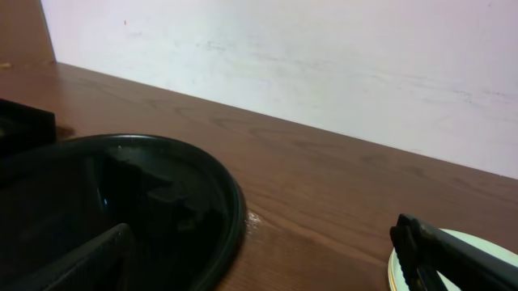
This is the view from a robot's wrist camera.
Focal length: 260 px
In the left-right direction, the round tray at 121,186 is displaced from the claw by 20 centimetres to the left.
